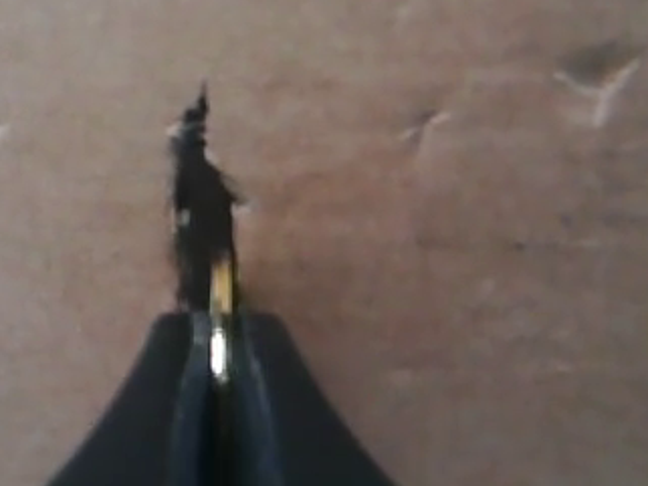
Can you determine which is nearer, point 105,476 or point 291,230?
point 105,476

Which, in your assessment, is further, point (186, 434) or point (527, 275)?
point (527, 275)

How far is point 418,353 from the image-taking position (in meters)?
0.134

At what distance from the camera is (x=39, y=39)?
131 millimetres

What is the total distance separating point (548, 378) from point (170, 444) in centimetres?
6.0

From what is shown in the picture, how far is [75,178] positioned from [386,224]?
4.4cm

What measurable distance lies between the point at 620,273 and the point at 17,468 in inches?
3.62

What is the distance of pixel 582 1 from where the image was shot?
0.381ft

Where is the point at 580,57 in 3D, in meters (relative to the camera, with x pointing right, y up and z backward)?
(0.030, 0.022, -0.118)

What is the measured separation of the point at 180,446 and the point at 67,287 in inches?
2.39

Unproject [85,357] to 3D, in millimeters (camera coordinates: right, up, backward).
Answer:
(-35, -17, -145)

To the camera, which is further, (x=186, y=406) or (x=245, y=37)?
(x=245, y=37)

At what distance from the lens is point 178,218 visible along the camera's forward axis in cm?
13.5

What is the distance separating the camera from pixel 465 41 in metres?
0.120

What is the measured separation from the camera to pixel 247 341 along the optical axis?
0.352ft

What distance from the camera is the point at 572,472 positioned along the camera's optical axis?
13.5cm

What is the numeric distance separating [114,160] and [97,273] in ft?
0.056

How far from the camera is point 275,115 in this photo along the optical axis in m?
0.128

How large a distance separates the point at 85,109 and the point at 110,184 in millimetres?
11

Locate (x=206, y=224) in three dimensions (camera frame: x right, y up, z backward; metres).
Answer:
(-0.016, 0.002, -0.134)

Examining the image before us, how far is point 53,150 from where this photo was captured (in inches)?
5.34
